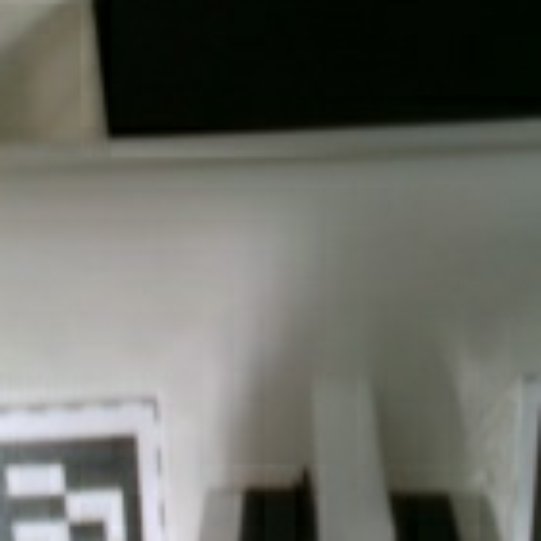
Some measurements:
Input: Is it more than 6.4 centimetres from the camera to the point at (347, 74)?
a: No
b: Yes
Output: b
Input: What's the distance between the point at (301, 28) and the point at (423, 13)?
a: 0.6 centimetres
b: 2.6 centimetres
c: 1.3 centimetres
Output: b
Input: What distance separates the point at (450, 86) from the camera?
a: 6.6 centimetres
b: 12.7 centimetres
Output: b
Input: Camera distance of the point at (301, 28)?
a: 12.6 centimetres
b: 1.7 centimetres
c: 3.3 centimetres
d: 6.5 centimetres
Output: a
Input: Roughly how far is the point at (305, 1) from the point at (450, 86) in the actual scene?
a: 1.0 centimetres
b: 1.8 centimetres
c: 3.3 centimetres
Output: c
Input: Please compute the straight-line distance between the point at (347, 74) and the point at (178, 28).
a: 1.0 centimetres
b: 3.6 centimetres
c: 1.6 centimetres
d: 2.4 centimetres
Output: b
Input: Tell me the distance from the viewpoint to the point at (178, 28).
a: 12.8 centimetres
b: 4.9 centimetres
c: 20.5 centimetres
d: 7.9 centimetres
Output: a
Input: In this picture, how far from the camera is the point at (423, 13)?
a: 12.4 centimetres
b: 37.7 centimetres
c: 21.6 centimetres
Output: a
